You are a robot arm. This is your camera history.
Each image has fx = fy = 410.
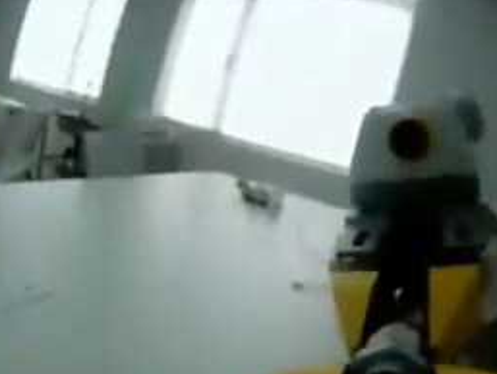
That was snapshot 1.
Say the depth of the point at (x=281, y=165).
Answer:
2.66 meters.
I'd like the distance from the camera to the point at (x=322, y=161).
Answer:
2.55 meters.
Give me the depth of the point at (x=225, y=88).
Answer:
2.81 meters.
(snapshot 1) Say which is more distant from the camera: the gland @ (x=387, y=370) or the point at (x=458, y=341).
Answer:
The point at (x=458, y=341).
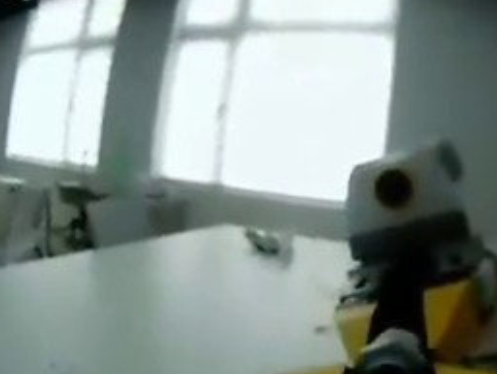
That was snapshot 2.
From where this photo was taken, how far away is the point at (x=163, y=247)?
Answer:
1.66 meters.
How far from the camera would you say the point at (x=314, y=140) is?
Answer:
2.59 meters.
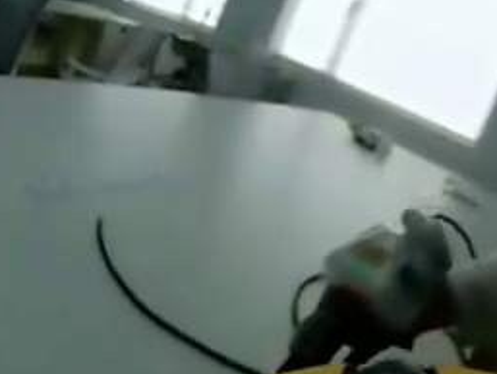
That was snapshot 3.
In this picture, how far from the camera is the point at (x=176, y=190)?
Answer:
0.72 meters.
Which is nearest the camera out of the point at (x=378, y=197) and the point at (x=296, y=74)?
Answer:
The point at (x=378, y=197).
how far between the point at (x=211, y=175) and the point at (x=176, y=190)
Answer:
0.13 meters.
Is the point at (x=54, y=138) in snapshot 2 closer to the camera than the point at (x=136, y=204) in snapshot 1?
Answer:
No.
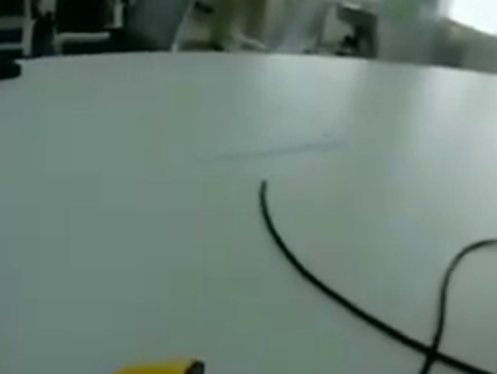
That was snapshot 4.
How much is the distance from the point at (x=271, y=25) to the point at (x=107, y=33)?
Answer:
2.21 meters.
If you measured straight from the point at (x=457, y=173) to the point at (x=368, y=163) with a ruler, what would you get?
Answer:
0.18 meters.
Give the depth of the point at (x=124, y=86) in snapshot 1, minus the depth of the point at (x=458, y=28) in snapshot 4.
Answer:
0.60 meters.
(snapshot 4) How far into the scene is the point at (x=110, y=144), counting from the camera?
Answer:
0.62 meters.
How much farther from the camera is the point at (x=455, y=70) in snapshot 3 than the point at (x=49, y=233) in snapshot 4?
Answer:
1.82 meters.
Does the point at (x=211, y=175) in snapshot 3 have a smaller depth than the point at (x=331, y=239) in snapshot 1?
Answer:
Yes.
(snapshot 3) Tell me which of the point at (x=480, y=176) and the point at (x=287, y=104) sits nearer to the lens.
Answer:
The point at (x=480, y=176).
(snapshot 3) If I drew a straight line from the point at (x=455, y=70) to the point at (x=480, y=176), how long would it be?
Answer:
0.70 meters.
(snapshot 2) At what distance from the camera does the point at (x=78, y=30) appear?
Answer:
3.46 meters.
